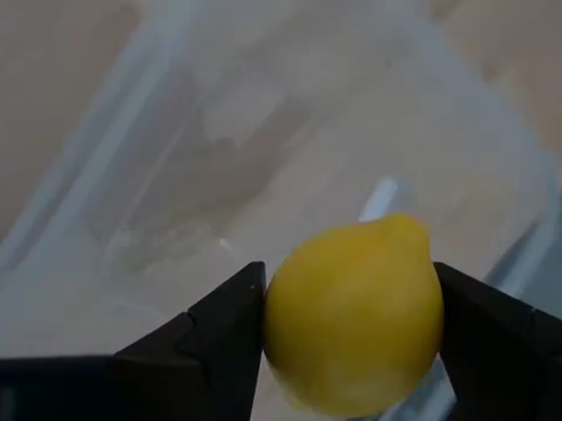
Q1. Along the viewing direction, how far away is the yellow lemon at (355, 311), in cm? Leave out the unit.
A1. 8.3

